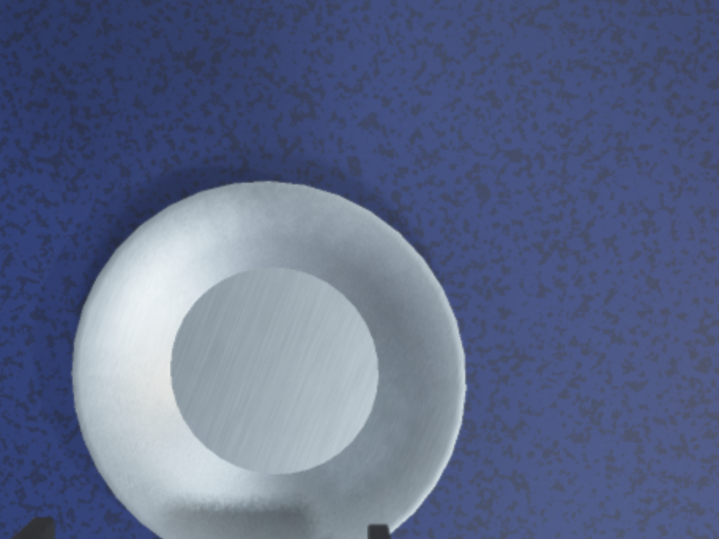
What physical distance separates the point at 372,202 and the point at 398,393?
7.5cm

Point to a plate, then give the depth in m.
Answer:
[268,375], 0.268 m

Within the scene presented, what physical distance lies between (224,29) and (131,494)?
18.3cm

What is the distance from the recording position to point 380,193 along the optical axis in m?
0.26

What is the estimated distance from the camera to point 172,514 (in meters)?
0.26

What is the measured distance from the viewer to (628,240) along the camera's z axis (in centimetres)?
25.9

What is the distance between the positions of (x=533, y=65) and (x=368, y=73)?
0.06 m

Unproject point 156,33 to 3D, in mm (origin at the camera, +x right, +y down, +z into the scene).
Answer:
(-79, -92, 264)

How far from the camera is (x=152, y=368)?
0.875 feet

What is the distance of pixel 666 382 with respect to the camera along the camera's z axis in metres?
0.26

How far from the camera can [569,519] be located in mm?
269

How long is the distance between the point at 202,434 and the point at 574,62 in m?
0.21

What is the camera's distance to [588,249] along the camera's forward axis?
10.25 inches

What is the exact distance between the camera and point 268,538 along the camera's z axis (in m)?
0.26

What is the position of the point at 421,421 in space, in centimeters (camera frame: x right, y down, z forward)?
(2.4, 5.8, 25.5)
